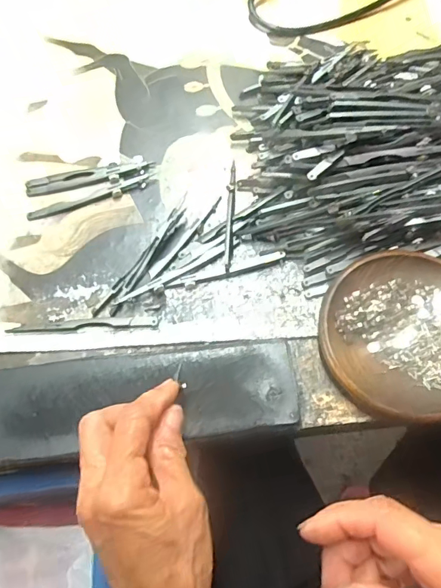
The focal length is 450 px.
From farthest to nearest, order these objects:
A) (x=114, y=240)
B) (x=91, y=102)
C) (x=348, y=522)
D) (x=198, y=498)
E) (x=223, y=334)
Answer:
1. (x=91, y=102)
2. (x=114, y=240)
3. (x=223, y=334)
4. (x=198, y=498)
5. (x=348, y=522)

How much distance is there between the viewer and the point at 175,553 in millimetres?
213

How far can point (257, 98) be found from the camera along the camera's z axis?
0.408 metres

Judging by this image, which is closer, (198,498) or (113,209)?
(198,498)

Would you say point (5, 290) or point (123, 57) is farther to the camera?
point (123, 57)

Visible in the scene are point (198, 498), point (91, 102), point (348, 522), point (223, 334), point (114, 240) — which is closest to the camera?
point (348, 522)

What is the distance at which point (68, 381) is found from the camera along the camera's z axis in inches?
11.85

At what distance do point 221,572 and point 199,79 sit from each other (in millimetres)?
426

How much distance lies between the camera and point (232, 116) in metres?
0.407

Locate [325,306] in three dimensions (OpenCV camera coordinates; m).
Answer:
(0.072, 0.008, 0.310)

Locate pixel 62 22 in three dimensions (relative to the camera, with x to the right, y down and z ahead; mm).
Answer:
(-162, -279, 466)

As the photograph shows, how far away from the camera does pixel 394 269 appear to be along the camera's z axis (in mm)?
322

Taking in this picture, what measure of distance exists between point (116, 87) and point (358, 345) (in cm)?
32.1

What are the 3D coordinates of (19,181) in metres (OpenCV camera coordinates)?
(-0.168, -0.094, 0.381)

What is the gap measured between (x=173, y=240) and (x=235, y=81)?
17.9 cm

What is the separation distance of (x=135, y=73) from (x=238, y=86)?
10.1 cm

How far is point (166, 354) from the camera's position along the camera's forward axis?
11.99 inches

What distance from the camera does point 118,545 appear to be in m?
0.209

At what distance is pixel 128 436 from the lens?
22.7 cm

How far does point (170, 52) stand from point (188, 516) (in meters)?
0.414

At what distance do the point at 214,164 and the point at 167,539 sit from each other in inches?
11.21

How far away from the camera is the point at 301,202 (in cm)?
34.4

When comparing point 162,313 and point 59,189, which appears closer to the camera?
point 162,313
